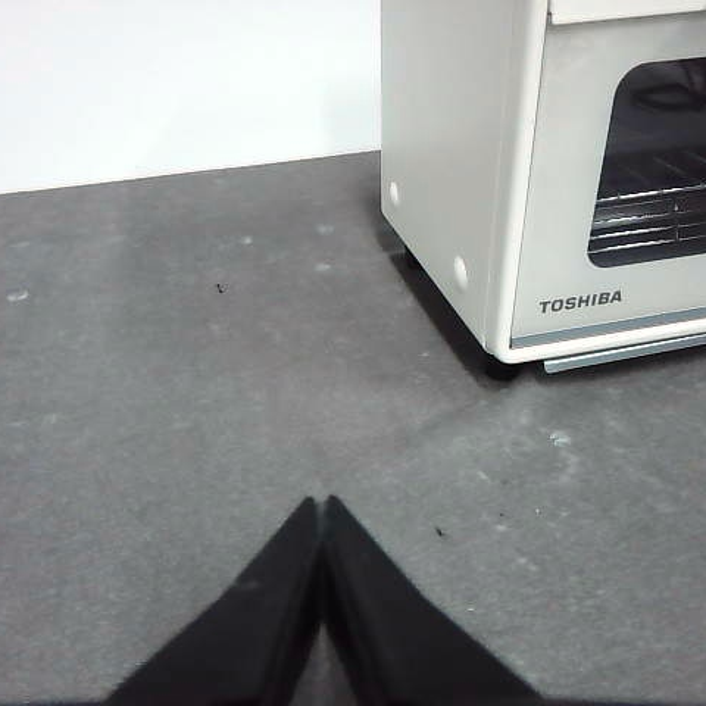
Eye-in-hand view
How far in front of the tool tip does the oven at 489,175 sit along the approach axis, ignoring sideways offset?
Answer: The oven at 489,175: 201 millimeters.
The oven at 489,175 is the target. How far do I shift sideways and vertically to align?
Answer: About 72 millimeters right and 41 millimeters up.
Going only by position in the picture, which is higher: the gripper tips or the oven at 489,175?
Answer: In the picture, the oven at 489,175 appears higher than the gripper tips.
